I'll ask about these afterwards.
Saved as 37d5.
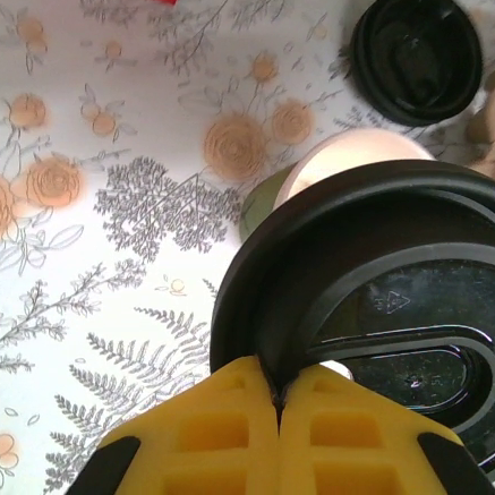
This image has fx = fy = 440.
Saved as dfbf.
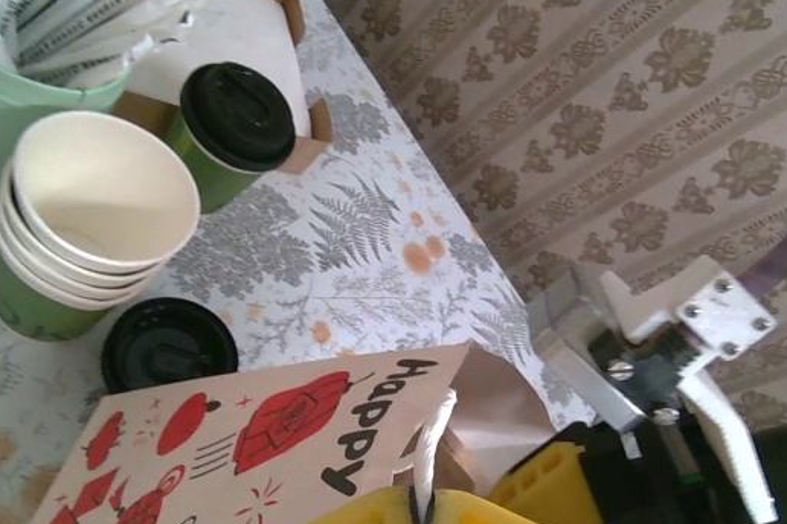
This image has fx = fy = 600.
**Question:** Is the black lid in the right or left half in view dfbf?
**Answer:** left

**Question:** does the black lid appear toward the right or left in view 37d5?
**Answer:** right

